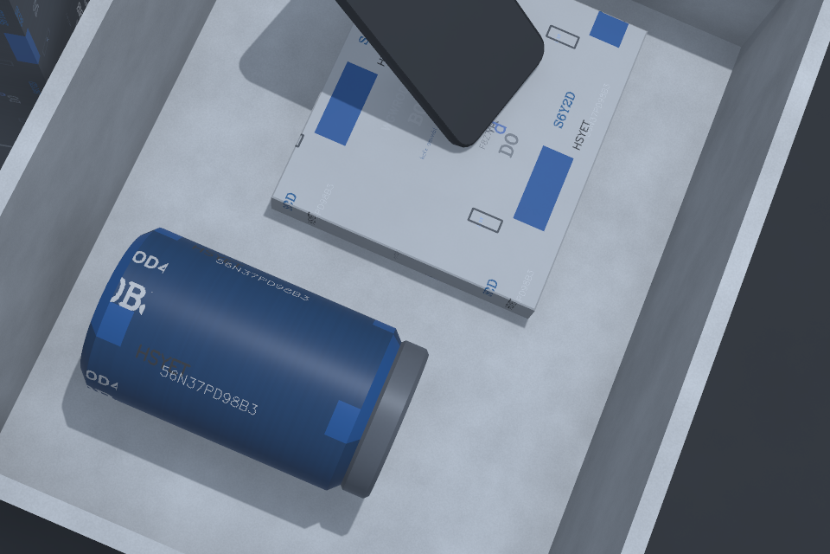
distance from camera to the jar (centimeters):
63
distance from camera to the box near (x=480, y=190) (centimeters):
73
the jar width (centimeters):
8
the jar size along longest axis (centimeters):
15
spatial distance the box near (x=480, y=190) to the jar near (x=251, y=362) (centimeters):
17
